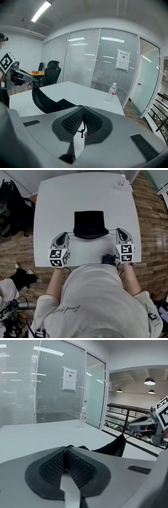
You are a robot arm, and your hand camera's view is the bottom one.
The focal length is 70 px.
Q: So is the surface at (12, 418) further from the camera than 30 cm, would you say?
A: yes
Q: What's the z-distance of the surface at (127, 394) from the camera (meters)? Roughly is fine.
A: 3.84 m
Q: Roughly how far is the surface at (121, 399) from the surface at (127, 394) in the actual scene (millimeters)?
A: 476 mm
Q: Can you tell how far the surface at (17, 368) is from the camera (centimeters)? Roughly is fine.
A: 57 cm
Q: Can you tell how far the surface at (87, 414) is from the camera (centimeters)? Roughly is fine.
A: 230 cm
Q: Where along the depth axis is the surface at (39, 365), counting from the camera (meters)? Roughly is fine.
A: 0.78 m
